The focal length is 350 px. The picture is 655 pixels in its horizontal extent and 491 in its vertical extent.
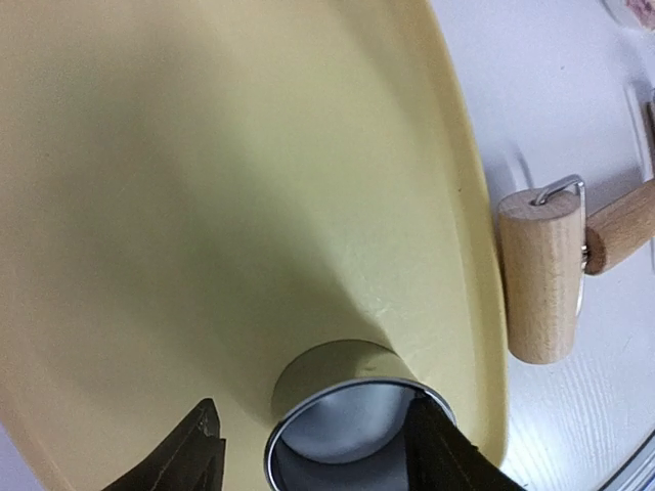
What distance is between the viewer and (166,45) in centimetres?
10.2

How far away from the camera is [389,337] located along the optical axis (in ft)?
0.402

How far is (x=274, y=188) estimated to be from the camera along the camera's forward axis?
112 mm

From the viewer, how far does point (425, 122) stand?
11.5cm

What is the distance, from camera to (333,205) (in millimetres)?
115

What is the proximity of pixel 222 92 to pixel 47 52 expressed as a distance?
0.080 meters

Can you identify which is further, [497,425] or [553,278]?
[497,425]

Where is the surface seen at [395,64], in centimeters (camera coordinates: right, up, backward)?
(2.7, 6.2, -11.2)

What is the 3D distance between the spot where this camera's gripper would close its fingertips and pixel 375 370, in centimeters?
2.1

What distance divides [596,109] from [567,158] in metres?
0.037

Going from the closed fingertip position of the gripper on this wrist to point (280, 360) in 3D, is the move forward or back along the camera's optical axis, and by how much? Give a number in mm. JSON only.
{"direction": "forward", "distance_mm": 26}

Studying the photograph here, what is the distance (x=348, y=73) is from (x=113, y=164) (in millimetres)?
87

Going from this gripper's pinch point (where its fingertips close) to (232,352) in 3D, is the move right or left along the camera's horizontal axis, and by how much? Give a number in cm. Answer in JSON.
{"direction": "left", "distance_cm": 3.1}

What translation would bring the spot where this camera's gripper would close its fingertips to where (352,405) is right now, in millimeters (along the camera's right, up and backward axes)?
(12, -11, -27)

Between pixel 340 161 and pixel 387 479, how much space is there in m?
0.120

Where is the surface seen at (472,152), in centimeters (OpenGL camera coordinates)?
(5.2, 2.9, -10.8)

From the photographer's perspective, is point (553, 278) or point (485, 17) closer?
point (553, 278)

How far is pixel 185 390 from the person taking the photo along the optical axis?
117mm

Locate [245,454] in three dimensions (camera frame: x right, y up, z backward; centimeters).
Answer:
(-3.0, -8.9, -12.3)

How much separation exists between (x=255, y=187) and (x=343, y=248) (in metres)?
0.035

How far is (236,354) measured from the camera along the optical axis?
4.61 inches

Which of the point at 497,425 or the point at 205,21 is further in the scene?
the point at 497,425

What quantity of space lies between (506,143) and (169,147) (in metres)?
0.126

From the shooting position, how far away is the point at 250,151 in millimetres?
110

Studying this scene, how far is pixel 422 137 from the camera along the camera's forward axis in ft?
0.379
